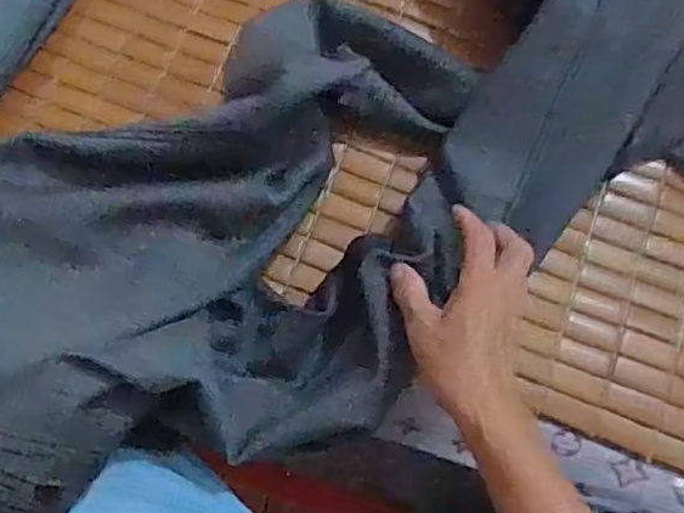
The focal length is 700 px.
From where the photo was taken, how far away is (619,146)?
0.546 metres

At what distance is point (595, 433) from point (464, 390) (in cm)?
17.5

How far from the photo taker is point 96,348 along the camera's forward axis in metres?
0.423

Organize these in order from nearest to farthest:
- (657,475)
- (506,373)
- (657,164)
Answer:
(506,373) < (657,475) < (657,164)

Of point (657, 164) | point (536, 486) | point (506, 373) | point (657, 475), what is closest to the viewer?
point (536, 486)

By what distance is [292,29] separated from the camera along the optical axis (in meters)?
0.499

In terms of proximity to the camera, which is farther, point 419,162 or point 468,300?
point 419,162

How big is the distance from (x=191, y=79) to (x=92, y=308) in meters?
0.241

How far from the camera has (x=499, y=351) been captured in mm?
424

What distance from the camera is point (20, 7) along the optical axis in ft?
1.786

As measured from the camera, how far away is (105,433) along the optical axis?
15.81 inches

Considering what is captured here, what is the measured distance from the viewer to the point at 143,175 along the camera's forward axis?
1.497ft

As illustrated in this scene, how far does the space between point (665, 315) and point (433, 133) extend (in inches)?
8.92

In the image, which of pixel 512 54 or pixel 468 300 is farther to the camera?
pixel 512 54

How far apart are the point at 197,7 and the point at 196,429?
36.9 cm

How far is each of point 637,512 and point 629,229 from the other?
220 millimetres

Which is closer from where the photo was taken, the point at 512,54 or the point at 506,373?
the point at 506,373

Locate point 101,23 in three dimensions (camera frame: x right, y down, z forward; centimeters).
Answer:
(-20.8, -20.0, 58.5)

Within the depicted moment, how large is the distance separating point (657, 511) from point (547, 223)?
0.220 meters

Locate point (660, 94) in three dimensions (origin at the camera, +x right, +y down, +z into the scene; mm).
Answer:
(233, -120, 557)

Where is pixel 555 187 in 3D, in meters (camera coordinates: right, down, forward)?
(0.155, -0.051, 0.544)

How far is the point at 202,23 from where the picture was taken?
1.981 ft

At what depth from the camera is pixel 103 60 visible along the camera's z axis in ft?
1.892
